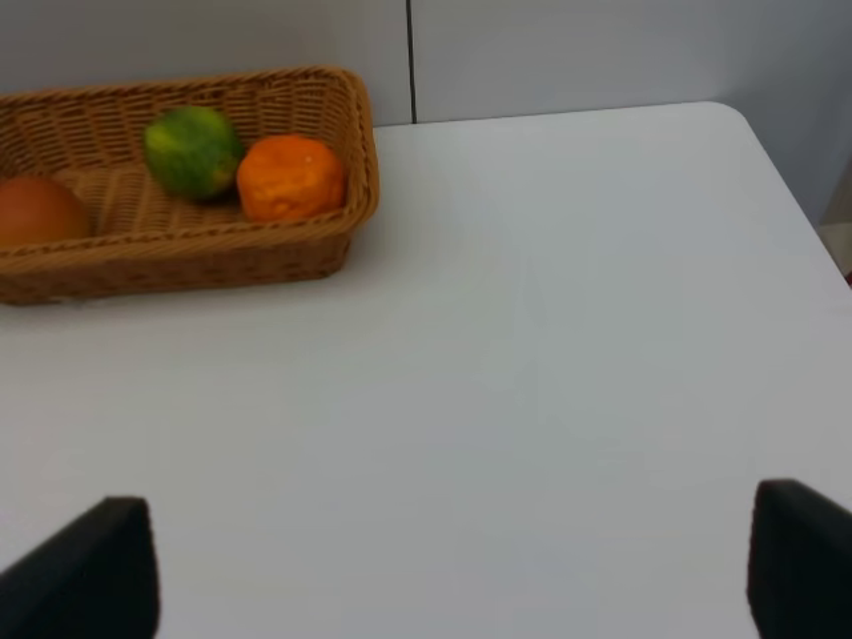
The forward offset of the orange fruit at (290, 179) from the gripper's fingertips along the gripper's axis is 16.4 inches.
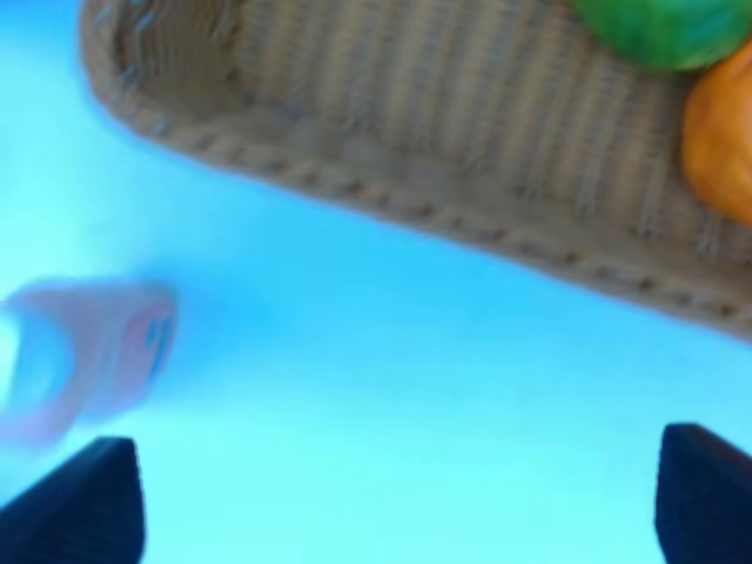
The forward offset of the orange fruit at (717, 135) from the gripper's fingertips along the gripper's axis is 6.3 inches.
